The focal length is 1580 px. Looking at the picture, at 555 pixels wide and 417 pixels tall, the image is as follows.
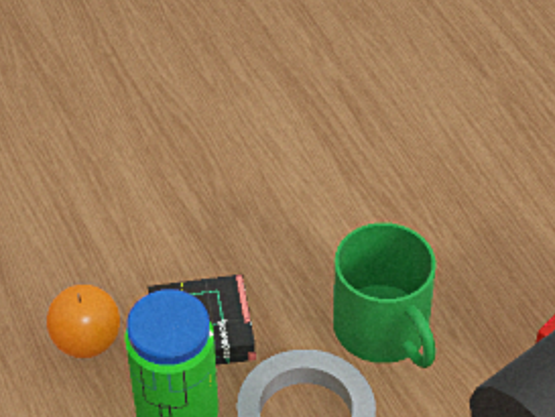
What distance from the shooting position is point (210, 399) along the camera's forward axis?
1.278 m

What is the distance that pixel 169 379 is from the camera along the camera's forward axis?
122.4cm

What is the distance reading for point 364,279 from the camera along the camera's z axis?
1.392m

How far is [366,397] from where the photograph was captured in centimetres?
130.6

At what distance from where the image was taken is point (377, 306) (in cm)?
129.3
